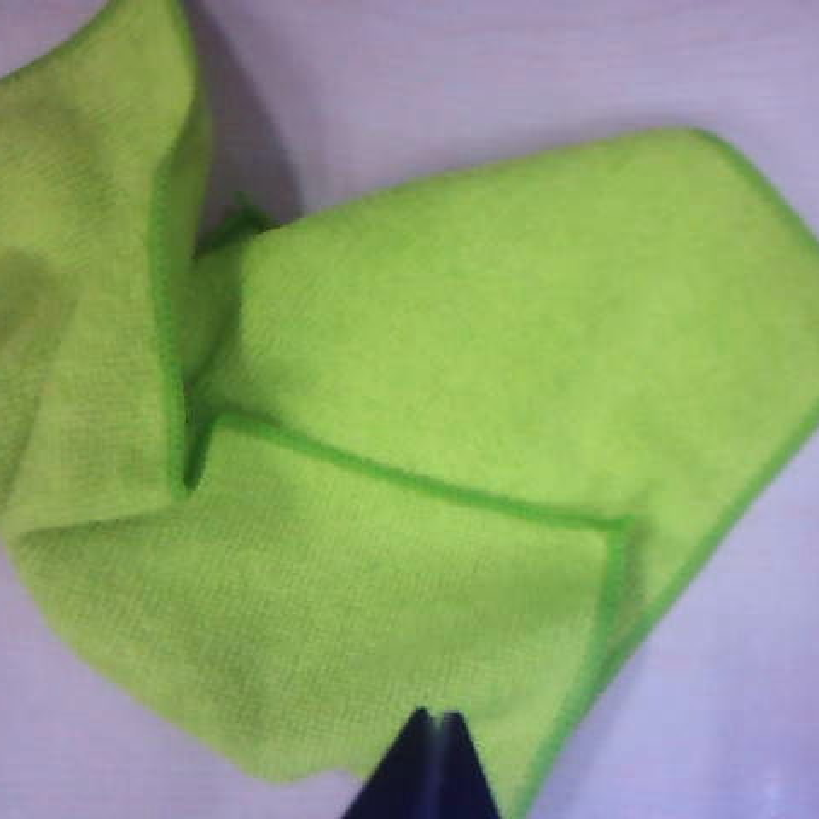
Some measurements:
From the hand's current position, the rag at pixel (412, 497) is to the left.
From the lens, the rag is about 8.3 inches away.
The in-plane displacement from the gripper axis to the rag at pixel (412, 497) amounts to 0.8 inches left and 1.7 inches down.
